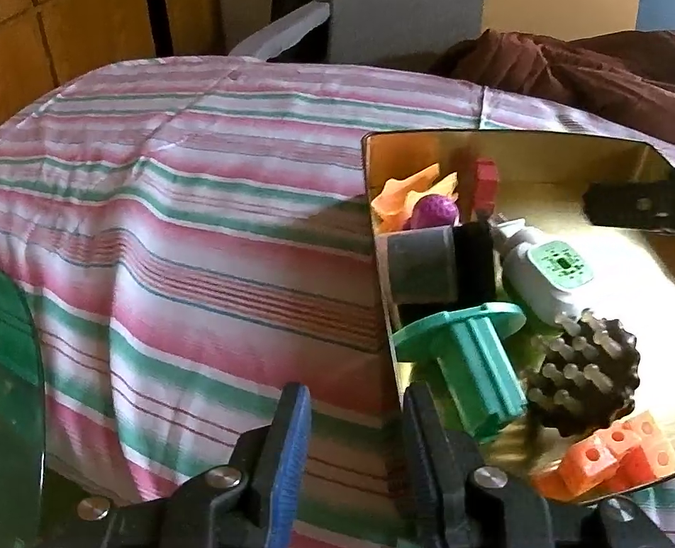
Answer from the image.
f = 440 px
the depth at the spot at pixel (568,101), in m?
0.486 metres

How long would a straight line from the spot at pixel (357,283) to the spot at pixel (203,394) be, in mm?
121 millimetres

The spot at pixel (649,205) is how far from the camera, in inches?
5.0 inches

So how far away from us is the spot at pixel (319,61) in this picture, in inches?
41.8 inches

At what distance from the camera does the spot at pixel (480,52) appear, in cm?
49.9 centimetres

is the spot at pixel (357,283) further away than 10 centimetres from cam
yes

